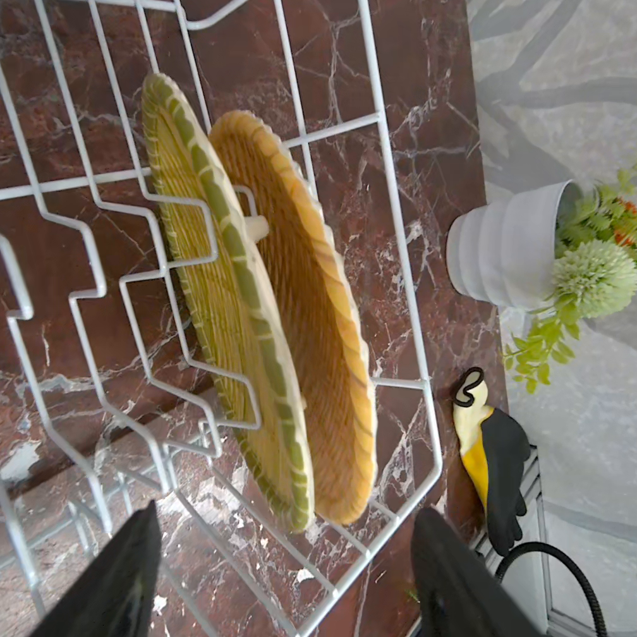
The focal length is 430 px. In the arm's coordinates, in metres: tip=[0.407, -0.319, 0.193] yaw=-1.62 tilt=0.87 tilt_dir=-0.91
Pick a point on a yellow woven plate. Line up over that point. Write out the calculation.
Yellow woven plate: at (315, 302)
Where the gripper would land: (63, 403)
Error right in the image: about 0.035 m
Error up in the image: about 0.048 m
Image right, in the arm's axes = (cos(yaw), sin(yaw)) = (cos(-1.62), sin(-1.62)) = (-0.049, -0.999)
Image up, in the arm's axes = (-sin(yaw), cos(yaw)) = (0.999, -0.049)
Move = error right * image right + error up * image up = 0.035 * (-0.049, -0.999) + 0.048 * (0.999, -0.049) = (0.046, -0.037) m
Target = tip + move = (0.407, -0.319) + (0.046, -0.037) = (0.453, -0.356) m
Distance to move = sqrt(0.046^2 + (-0.037)^2) = 0.059 m
Lined up before the move (within 0.02 m)? 0.059 >= 0.02, so no
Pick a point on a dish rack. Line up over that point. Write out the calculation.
Dish rack: at (109, 497)
Where the gripper would land: (63, 403)
Error right in the image: about 0.025 m
Error up in the image: about -0.053 m
Image right, in the arm's axes = (cos(yaw), sin(yaw)) = (cos(-1.62), sin(-1.62)) = (-0.049, -0.999)
Image up, in the arm's axes = (-sin(yaw), cos(yaw)) = (0.999, -0.049)
Move = error right * image right + error up * image up = 0.025 * (-0.049, -0.999) + (-0.053) * (0.999, -0.049) = (-0.054, -0.022) m
Target = tip + move = (0.407, -0.319) + (-0.054, -0.022) = (0.353, -0.341) m
Distance to move = sqrt((-0.054)^2 + (-0.022)^2) = 0.058 m
Lined up before the move (within 0.02 m)? 0.058 >= 0.02, so no
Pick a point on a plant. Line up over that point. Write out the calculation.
Plant: at (610, 236)
Where the gripper would land: (63, 403)
Error right in the image: about 0.418 m
Error up in the image: about 0.110 m
Image right, in the arm's axes = (cos(yaw), sin(yaw)) = (cos(-1.62), sin(-1.62)) = (-0.049, -0.999)
Image up, in the arm's axes = (-sin(yaw), cos(yaw)) = (0.999, -0.049)
Move = error right * image right + error up * image up = 0.418 * (-0.049, -0.999) + 0.110 * (0.999, -0.049) = (0.089, -0.423) m
Target = tip + move = (0.407, -0.319) + (0.089, -0.423) = (0.496, -0.742) m
Distance to move = sqrt(0.089^2 + (-0.423)^2) = 0.432 m
Lined up before the move (within 0.02 m)? 0.432 >= 0.02, so no
